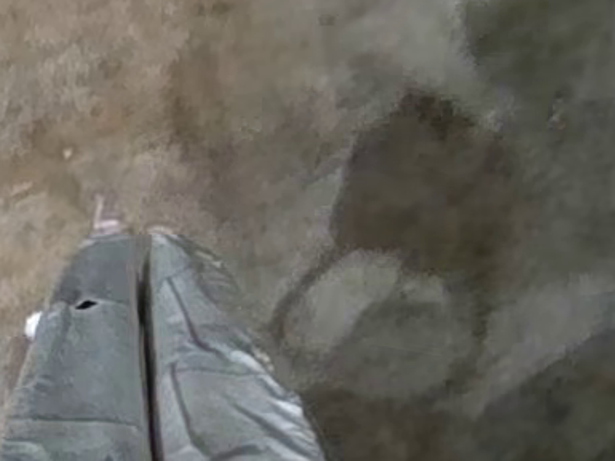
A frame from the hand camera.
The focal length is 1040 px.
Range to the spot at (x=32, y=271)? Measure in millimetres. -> The spot at (x=32, y=271) sits about 498 mm away.
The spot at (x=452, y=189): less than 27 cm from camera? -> No
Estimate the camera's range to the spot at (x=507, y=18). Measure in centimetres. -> The spot at (x=507, y=18) sits about 54.9 cm away.
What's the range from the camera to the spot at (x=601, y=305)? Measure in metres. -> 0.572 m or so.
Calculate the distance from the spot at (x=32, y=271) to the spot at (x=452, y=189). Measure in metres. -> About 0.212 m, straight-line.
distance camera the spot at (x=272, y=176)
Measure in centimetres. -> Depth: 52.5 cm.
